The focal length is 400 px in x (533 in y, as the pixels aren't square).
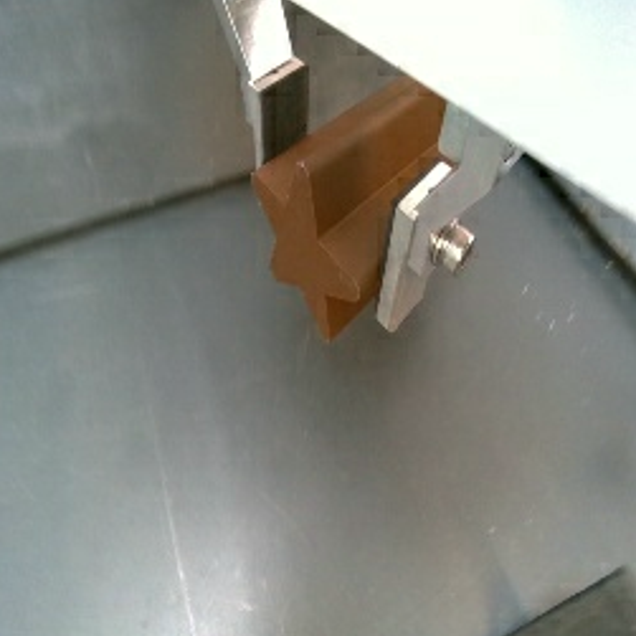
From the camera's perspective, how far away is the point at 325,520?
15.7 cm

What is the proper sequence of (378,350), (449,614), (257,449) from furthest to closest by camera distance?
(378,350), (257,449), (449,614)

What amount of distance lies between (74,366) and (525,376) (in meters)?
0.213

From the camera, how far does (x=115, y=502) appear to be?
0.507 ft

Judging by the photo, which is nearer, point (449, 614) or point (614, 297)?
point (449, 614)

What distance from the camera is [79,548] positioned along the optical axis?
5.77 inches

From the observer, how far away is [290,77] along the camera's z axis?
0.142m

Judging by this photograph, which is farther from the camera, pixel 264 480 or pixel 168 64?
pixel 168 64

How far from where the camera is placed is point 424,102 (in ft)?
0.465

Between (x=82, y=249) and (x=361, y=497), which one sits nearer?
(x=361, y=497)

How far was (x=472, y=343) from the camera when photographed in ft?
0.651

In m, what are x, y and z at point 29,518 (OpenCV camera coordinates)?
(-0.113, 0.059, 0.150)

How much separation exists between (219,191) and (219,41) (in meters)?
0.061

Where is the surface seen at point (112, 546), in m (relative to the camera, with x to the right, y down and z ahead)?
(-0.078, 0.065, 0.147)

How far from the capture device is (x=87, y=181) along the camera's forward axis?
0.677 ft

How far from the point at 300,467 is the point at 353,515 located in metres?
0.026

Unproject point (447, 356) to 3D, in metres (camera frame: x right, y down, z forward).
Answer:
(0.063, 0.014, 0.194)

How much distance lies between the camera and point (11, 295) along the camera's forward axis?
0.641ft

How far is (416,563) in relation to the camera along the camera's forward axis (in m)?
0.152

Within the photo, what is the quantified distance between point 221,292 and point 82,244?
82mm

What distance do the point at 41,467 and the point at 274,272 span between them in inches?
4.46

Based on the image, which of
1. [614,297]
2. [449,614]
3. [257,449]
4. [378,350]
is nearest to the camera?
[449,614]

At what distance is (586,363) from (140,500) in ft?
0.693
